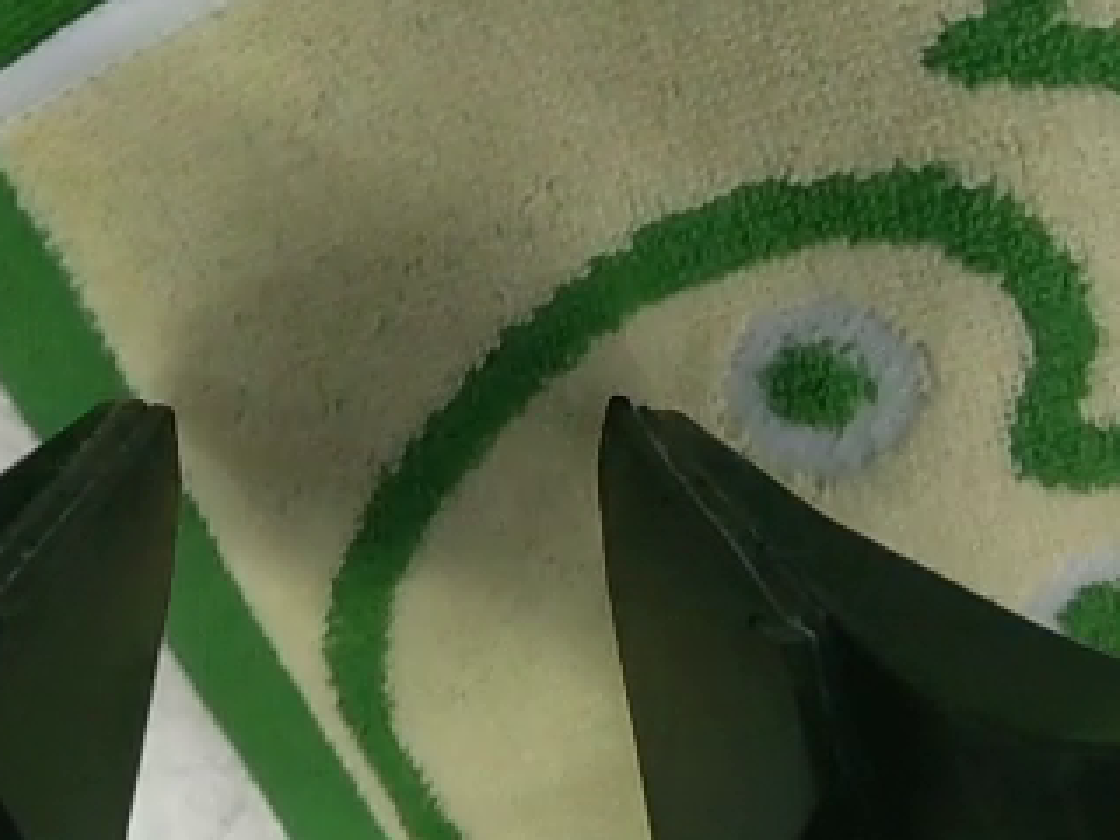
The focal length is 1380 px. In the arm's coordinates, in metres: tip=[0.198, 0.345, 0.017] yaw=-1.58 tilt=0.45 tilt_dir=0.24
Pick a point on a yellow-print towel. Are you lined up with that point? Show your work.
Yellow-print towel: at (960, 78)
Where the gripper would land: (373, 364)
Gap right in the image: about 0.059 m
Gap up in the image: about 0.038 m
Image right, in the arm's axes = (cos(yaw), sin(yaw)) = (cos(-1.58), sin(-1.58)) = (-0.009, -1.000)
Image up, in the arm's axes = (-sin(yaw), cos(yaw)) = (1.000, -0.009)
Move = gap right * image right + gap up * image up = 0.059 * (-0.009, -1.000) + 0.038 * (1.000, -0.009) = (0.037, -0.059) m
Target = tip + move = (0.198, 0.345) + (0.037, -0.059) = (0.235, 0.286) m
Length of the move = sqrt(0.037^2 + (-0.059)^2) = 0.070 m
Lined up (within 0.02 m)? 0.070 >= 0.02, so no
